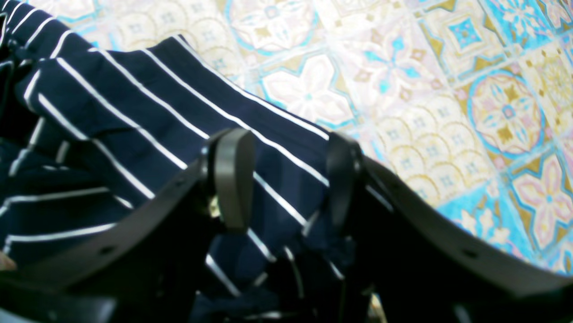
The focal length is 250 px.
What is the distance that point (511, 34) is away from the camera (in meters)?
0.254

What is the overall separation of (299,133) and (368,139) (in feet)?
0.252

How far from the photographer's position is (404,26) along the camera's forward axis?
0.239 m

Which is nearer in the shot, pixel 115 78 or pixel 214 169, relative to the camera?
pixel 214 169

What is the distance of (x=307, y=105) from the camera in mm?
212

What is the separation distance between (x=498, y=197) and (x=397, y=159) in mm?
101

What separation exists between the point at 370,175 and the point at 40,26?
0.255m

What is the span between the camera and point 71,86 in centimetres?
14.6

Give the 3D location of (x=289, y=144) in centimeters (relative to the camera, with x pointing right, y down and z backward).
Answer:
(0.2, -1.1, -16.3)

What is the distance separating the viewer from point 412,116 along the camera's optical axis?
0.730 feet

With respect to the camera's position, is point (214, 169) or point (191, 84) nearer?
point (214, 169)

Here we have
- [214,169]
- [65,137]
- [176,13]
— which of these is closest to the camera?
[214,169]

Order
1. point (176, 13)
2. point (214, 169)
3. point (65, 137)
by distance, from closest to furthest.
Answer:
point (214, 169)
point (65, 137)
point (176, 13)

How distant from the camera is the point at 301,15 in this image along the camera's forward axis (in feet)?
0.744

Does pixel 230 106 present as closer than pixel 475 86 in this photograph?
Yes

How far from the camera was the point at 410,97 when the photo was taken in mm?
226

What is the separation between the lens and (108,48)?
7.88 inches

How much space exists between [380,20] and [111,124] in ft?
0.803

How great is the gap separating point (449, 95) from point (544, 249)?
162mm

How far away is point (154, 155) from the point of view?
6.02 inches

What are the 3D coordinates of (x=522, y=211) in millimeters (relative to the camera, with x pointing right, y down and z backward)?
(214, 45, -220)

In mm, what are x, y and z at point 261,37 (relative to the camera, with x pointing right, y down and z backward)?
(-23, -111, -218)

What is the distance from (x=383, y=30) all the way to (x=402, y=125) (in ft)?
0.314
